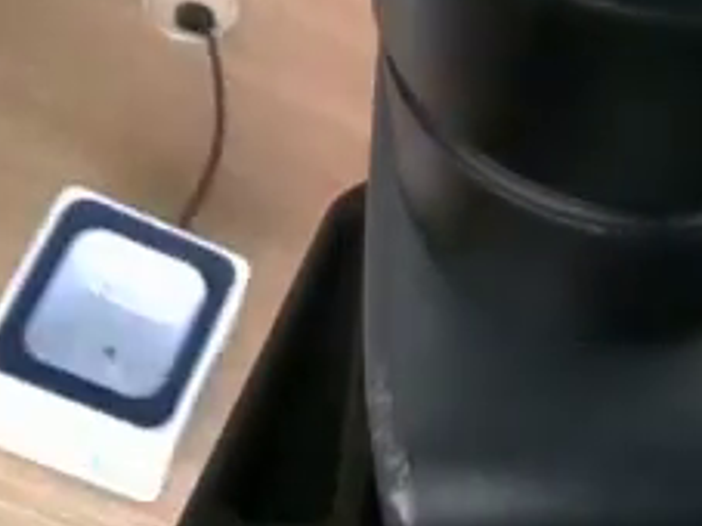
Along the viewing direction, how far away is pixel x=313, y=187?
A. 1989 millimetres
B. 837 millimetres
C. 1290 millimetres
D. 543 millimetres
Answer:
D
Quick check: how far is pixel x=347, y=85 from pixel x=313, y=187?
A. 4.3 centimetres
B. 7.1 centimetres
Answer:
B
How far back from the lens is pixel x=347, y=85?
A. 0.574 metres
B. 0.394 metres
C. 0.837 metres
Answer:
A
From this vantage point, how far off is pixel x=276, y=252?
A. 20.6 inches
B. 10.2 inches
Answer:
A
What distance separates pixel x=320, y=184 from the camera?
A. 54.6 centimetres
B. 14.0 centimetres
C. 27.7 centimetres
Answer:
A
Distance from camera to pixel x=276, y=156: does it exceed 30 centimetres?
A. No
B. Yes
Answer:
B
